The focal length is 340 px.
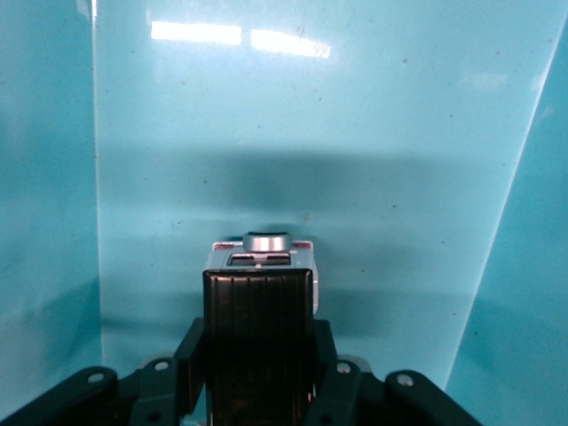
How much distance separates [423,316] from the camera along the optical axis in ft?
0.66

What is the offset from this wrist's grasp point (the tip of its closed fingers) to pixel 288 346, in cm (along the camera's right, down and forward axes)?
(1.2, -0.8, -3.0)

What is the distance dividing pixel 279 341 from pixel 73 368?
118mm

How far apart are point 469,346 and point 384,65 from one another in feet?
0.54

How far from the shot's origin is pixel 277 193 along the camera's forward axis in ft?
0.58

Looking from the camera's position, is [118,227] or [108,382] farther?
[118,227]

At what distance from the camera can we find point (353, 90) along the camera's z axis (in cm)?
16.4

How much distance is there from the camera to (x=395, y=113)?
16.7 centimetres

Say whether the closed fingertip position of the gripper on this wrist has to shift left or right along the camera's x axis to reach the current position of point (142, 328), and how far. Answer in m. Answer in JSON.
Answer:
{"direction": "left", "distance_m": 0.072}

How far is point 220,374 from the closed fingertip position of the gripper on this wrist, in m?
0.03

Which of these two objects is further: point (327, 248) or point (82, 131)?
point (327, 248)

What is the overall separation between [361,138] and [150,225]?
117 millimetres

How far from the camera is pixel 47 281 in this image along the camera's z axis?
14.8 cm

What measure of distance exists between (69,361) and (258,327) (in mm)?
110

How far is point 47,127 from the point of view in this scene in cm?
13.6

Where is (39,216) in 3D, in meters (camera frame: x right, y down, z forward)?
(-0.100, 0.001, 0.138)

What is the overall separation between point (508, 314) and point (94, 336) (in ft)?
0.73

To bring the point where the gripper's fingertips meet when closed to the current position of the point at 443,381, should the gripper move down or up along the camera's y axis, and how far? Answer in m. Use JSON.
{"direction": "down", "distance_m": 0.046}

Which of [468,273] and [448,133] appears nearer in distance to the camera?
[448,133]

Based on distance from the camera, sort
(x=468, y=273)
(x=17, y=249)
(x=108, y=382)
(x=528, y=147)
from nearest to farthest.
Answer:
1. (x=108, y=382)
2. (x=17, y=249)
3. (x=528, y=147)
4. (x=468, y=273)

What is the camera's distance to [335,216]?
181 mm

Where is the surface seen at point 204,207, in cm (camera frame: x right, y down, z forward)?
(-4.2, -0.4, 17.7)

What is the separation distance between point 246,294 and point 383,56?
4.89 inches

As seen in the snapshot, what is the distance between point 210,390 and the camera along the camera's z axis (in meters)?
0.14

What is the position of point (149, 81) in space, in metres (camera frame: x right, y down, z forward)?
(-0.064, -0.062, 0.159)

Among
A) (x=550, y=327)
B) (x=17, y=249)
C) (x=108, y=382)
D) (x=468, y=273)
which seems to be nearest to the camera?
(x=108, y=382)

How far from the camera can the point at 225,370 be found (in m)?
0.13
